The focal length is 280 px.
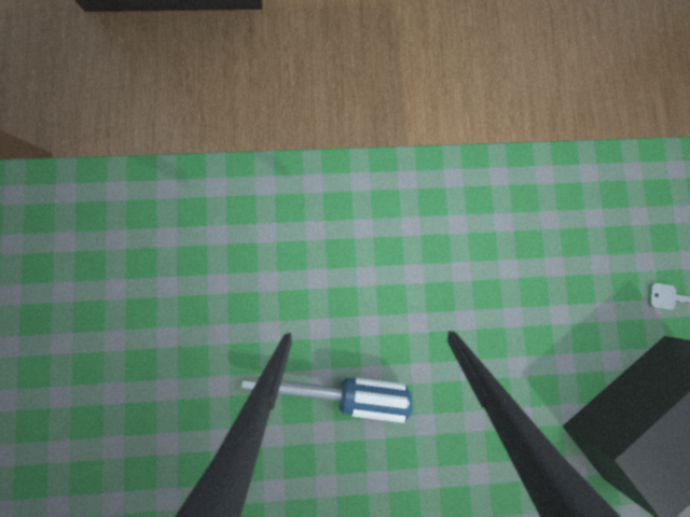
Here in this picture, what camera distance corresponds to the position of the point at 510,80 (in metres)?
0.951

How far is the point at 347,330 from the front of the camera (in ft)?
0.778

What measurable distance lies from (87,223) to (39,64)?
117.6 centimetres

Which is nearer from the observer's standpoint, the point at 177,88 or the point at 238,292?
the point at 238,292

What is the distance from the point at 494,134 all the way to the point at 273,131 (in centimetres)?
73.4

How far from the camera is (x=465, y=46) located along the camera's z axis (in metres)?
0.955

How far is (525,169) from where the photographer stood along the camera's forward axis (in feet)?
0.834

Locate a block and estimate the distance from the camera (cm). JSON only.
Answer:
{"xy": [643, 430], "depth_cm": 19.6}

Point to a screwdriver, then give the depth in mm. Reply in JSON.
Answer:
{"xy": [355, 396], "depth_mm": 208}

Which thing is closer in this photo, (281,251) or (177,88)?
(281,251)

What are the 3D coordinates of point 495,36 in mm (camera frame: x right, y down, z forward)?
(519, -769, 962)

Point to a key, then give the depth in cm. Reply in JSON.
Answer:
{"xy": [664, 296], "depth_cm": 24.6}

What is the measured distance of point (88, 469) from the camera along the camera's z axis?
221mm

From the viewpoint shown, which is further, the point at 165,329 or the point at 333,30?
the point at 333,30

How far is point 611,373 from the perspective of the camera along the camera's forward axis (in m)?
0.242

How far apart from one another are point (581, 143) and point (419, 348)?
24.1 centimetres

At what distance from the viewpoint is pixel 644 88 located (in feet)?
3.169

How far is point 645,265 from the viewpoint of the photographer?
25.1 cm

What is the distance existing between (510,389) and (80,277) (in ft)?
1.230

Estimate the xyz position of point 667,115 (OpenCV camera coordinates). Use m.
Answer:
(1.113, -0.493, 0.961)
